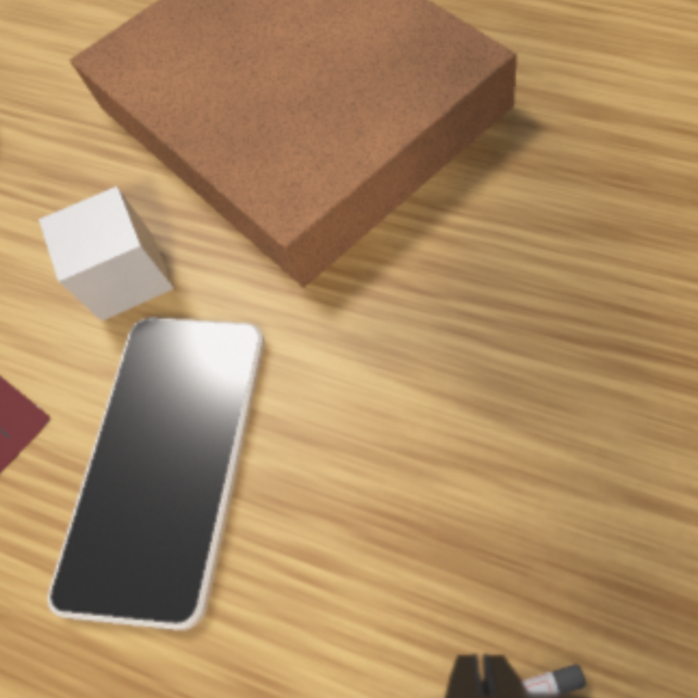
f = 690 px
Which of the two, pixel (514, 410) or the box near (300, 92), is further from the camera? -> the box near (300, 92)
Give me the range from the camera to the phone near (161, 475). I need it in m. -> approximately 0.325 meters
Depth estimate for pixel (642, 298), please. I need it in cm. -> approximately 32.9 centimeters
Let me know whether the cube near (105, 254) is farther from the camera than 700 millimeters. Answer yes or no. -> no
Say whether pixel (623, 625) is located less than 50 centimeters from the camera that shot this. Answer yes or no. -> yes
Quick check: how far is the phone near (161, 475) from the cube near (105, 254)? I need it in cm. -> approximately 10.8 centimeters
